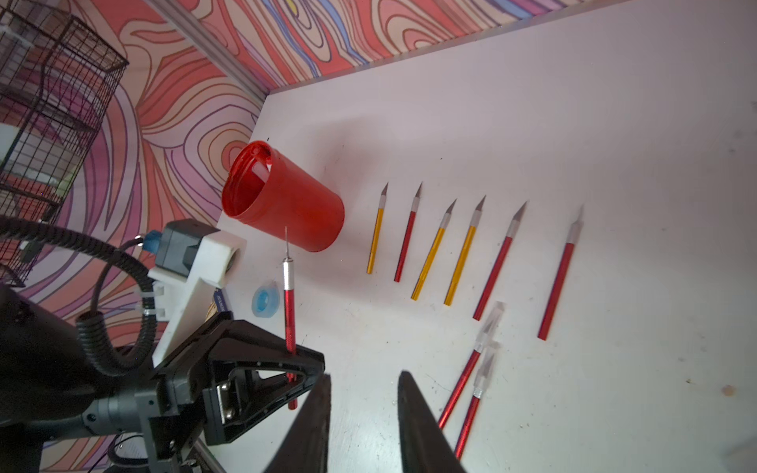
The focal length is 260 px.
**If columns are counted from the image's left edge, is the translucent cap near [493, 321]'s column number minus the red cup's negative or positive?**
Positive

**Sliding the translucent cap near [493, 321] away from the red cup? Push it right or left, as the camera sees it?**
Right

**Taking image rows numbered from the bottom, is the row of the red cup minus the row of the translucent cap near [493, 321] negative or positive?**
Positive

